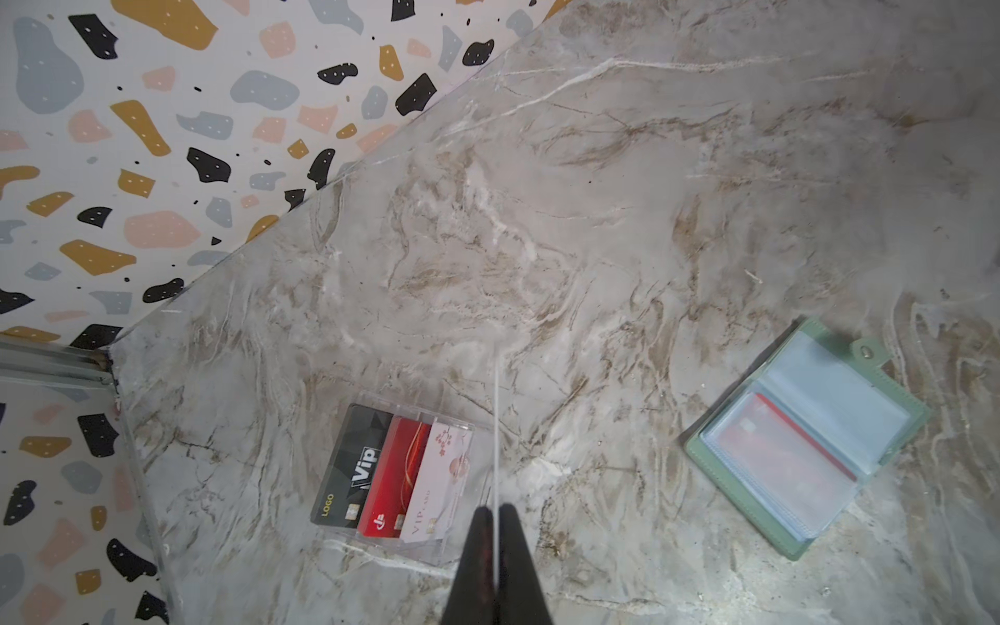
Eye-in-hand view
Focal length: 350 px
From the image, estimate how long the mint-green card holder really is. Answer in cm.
16.1 cm
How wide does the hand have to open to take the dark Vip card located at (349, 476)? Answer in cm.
3.5 cm
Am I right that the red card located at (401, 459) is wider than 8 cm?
no
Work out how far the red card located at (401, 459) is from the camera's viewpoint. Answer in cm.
28.4 cm
